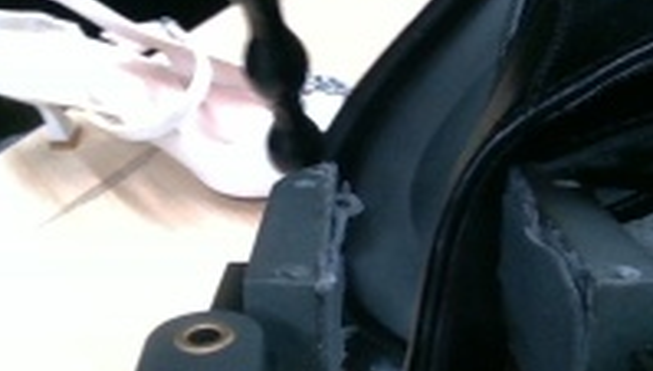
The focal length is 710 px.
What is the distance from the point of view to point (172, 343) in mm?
72

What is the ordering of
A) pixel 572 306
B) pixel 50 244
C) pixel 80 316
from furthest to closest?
pixel 50 244
pixel 80 316
pixel 572 306

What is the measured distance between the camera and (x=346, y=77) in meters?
0.43

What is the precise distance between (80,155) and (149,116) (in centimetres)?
9.0

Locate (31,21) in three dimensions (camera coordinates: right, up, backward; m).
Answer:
(-0.144, 0.080, -0.356)

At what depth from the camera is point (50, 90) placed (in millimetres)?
373

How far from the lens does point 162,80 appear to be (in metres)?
0.39

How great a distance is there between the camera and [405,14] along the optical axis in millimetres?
469

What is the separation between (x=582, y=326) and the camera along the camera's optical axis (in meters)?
0.07

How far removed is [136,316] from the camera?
0.34 m

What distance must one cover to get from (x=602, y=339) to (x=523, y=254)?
0.065ft

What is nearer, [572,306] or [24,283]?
[572,306]

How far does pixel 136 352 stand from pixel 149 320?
0.02 metres

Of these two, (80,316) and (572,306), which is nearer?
(572,306)

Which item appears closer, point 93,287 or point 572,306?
point 572,306

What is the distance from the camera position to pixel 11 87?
374mm

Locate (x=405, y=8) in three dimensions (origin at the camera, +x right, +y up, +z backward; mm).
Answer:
(53, 118, -474)

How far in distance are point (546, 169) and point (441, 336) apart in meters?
0.03

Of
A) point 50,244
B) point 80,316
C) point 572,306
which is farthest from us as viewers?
point 50,244

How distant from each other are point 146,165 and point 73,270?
7.4 cm

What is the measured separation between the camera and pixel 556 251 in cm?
8.4

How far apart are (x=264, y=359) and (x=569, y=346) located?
3.4 cm

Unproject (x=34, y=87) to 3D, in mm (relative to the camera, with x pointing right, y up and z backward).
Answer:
(-149, 51, -374)
